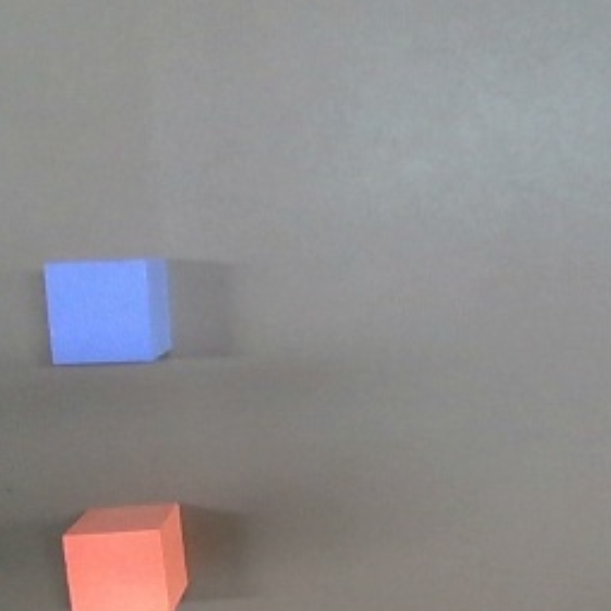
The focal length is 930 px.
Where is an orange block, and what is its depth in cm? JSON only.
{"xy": [123, 554], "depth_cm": 57.9}
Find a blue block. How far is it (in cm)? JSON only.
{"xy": [109, 305], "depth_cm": 54.8}
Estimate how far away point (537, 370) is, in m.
0.623
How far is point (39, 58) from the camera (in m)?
0.576
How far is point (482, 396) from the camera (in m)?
0.626
